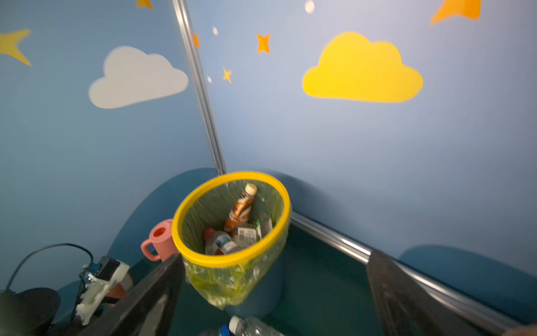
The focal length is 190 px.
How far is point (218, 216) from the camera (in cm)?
54.5
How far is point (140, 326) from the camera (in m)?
0.08
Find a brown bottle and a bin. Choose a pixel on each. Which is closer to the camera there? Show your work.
Brown bottle: at (239, 214), depth ≈ 53.6 cm
Bin: at (224, 278), depth ≈ 35.6 cm
Depths: 35.6 < 53.6
Closer to the camera: bin
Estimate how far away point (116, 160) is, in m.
0.61
